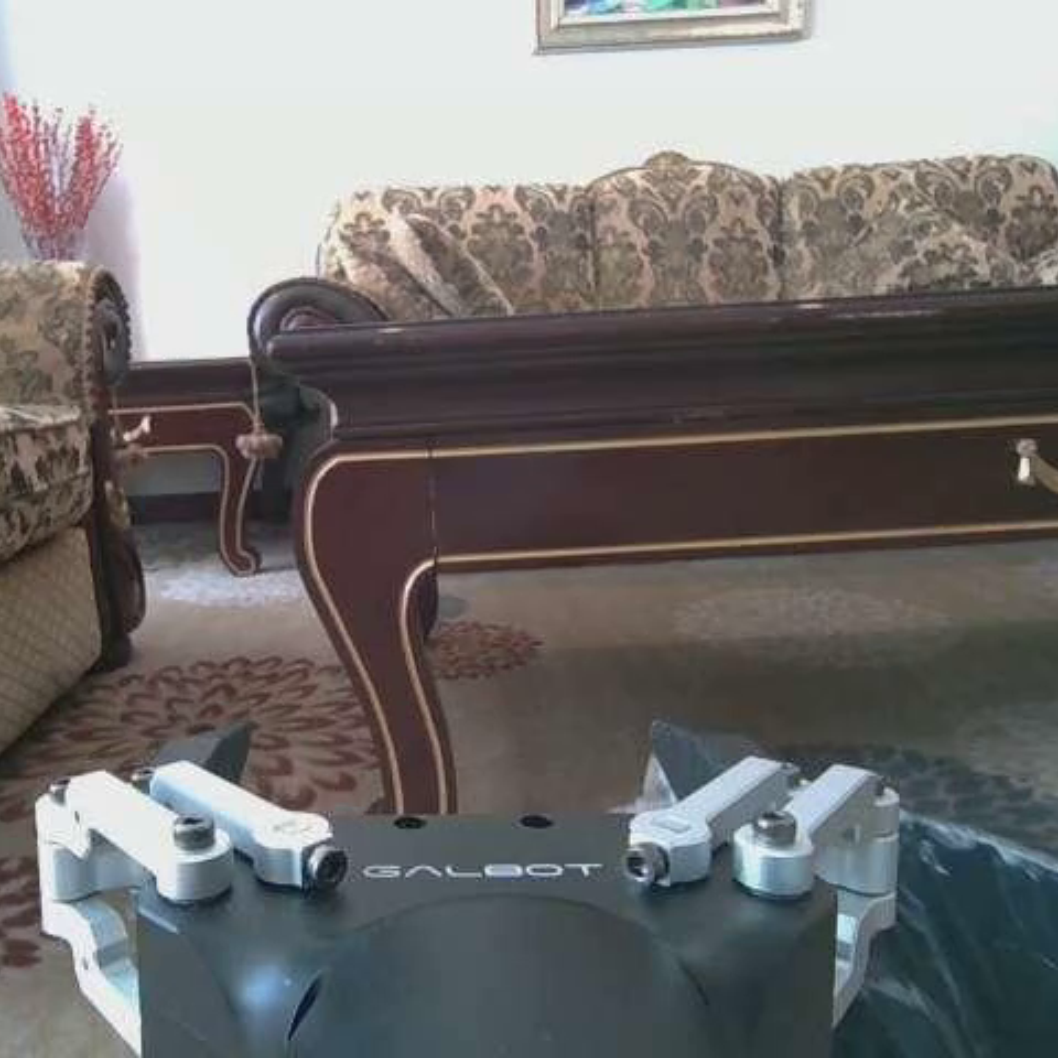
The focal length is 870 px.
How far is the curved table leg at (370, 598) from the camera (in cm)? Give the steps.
Real size ≈ 31.5 cm
Opposite edges: (358, 454), (387, 799)
Apparent size = √((387 - 358)² + (799 - 454)²) = 346 px
Distance = focal length × real size / apparent size = 870 × 31.5 / 346 = 79.2 cm
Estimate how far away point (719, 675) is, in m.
1.27
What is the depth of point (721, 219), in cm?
236.6
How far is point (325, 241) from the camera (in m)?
2.43
